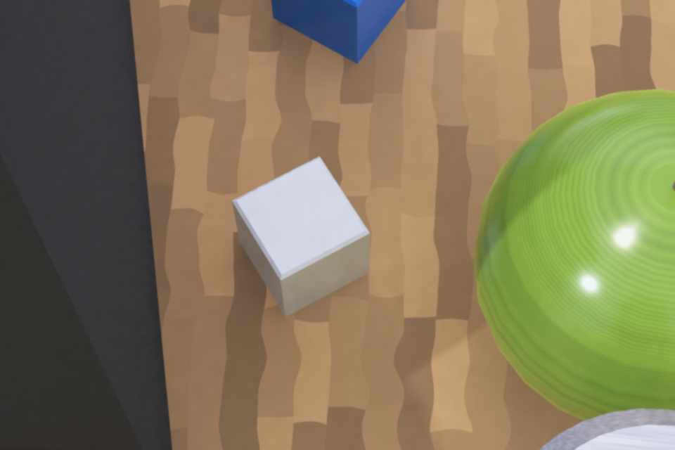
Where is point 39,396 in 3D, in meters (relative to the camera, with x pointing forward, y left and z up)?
(0.251, 0.054, -0.031)

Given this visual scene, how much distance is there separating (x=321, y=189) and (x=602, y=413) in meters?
0.092

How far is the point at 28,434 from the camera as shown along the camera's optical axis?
0.879 feet

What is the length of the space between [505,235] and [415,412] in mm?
65

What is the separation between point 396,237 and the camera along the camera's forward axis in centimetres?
37.8

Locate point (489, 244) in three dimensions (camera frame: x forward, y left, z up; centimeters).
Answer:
(32.0, -3.5, -0.4)

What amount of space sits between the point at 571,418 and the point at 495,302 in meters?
0.053

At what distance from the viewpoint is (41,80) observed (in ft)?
0.709

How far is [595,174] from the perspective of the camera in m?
0.303

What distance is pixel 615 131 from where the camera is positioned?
0.309m

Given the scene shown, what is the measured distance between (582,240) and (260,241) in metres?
0.088

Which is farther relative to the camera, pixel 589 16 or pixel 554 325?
pixel 589 16

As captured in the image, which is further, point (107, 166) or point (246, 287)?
point (246, 287)

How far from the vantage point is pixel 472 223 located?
0.379m

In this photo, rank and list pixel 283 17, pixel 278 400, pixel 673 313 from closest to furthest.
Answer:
pixel 673 313
pixel 278 400
pixel 283 17

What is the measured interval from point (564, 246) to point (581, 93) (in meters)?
0.108

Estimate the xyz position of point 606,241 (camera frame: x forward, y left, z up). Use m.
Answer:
(0.297, -0.058, -0.004)

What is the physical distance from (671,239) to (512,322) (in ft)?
0.137

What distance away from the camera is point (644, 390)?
303 mm

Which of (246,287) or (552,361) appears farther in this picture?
(246,287)

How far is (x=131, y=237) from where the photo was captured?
0.322m

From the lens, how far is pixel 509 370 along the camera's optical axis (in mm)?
360

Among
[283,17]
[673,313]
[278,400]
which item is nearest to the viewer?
[673,313]
